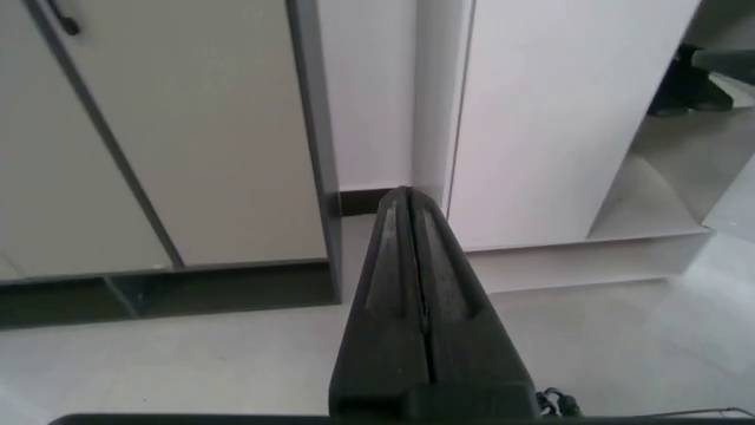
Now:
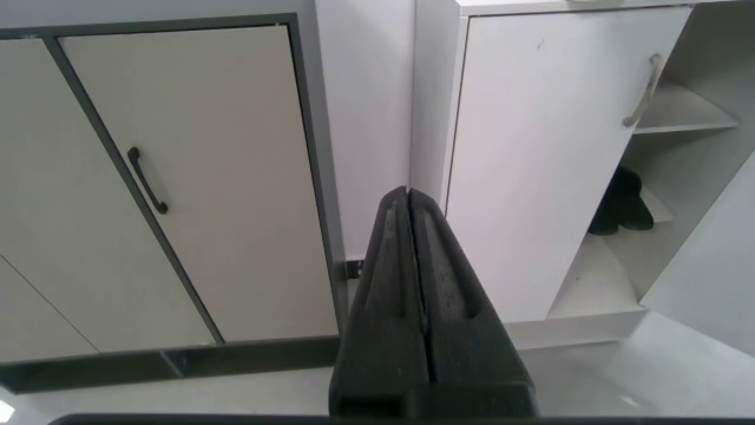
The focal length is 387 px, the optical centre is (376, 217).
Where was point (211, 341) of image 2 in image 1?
[168, 264]
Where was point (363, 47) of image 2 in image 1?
out of view
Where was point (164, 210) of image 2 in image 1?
[74, 31]
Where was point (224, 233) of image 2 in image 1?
[167, 82]
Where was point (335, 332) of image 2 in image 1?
[324, 254]
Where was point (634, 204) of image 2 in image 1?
[703, 88]
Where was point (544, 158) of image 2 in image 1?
out of view
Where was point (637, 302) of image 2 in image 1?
[698, 224]
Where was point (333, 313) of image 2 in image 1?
[320, 225]
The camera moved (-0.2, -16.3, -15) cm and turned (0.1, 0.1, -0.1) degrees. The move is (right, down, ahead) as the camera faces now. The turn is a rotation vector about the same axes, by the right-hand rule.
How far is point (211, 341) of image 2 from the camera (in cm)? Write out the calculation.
In image 1: (168, 264)
Lens distortion: small
Without the rotation = (168, 264) rotated by (-0.1, -0.1, 0.1) degrees = (167, 264)
Shift in y = 264 − 341 = -77 px
Pixels from centre = 264 − 217 = 47 px
Depth = (focal length × move down − pixels from centre × move ahead) / shift = (387 × (-16.3) − 47 × (-15)) / (-77) = (-6308.1 − (-705)) / (-77) = -5603.1 / (-77) = 72.8 cm
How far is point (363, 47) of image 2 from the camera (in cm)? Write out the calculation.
In image 1: out of view, so can't triangulate
Depth ≈ 65.0 cm
